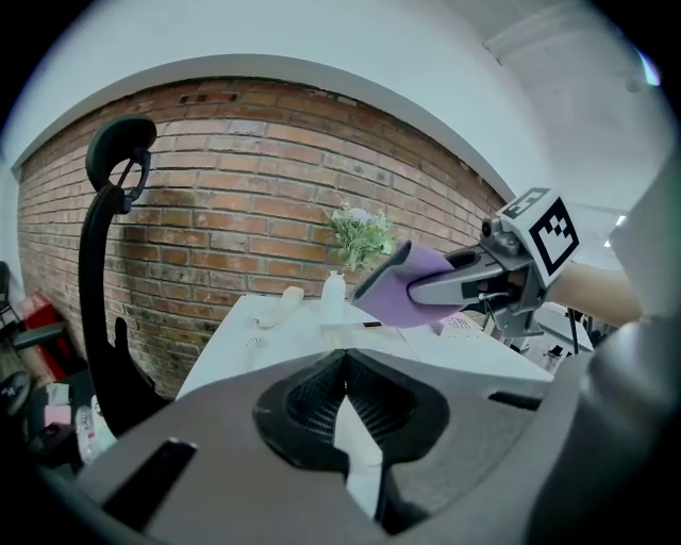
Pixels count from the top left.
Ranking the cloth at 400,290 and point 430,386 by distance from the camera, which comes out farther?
That's the cloth at 400,290.
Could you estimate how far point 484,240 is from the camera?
It's roughly 6.1 inches from the lens.
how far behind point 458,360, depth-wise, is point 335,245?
Point 335,245 is 7.8 inches farther back.
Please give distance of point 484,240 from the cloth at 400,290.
Approximately 4.8 inches.
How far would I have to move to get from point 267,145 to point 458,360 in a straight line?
The distance is about 30.5 inches.
